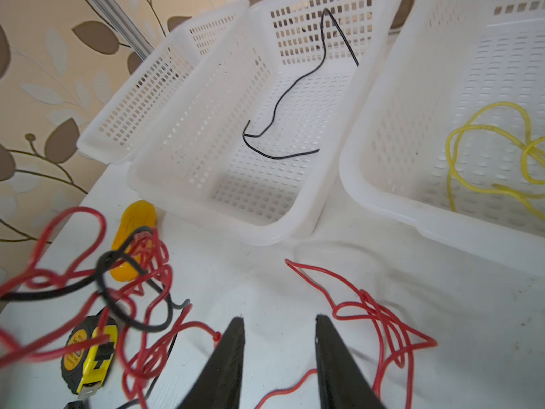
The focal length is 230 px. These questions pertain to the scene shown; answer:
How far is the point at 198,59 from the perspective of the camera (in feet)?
1.845

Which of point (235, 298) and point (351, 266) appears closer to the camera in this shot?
point (351, 266)

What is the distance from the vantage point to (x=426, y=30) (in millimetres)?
195

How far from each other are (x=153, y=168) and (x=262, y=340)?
241 mm

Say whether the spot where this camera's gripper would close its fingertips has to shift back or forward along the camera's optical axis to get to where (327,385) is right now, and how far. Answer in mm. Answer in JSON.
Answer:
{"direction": "back", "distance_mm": 24}

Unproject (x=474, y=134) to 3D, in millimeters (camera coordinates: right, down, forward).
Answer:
(206, -67, 226)

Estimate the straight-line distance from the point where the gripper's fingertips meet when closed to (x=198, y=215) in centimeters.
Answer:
13.4

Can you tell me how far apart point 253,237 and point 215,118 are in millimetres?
260

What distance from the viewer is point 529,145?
18.4 centimetres

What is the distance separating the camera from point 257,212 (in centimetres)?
30.6

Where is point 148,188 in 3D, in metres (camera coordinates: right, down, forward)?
(-0.137, -0.017, 0.259)

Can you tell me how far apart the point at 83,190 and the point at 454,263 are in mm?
796

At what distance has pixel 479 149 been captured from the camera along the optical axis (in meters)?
0.218

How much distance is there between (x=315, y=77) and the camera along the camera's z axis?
380mm

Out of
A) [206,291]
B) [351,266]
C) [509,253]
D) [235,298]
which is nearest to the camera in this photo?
[509,253]

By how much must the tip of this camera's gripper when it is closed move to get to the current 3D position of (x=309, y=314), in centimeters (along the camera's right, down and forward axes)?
(3.5, 5.3, 13.1)

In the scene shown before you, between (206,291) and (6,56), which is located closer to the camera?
(206,291)

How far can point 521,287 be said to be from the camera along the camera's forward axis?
0.550 feet

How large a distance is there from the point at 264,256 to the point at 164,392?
0.172m

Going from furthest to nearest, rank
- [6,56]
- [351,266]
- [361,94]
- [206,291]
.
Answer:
[6,56], [206,291], [351,266], [361,94]

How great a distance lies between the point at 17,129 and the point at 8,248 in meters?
0.251

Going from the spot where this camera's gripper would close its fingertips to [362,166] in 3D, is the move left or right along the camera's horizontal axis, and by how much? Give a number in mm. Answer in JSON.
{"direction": "right", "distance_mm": 61}

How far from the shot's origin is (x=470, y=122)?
21.4cm

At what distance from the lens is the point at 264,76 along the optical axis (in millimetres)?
416

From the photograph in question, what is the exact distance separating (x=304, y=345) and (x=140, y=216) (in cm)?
30.4

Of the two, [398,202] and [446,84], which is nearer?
[398,202]

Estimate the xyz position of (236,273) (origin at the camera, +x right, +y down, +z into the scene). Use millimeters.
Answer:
(-43, 79, 285)
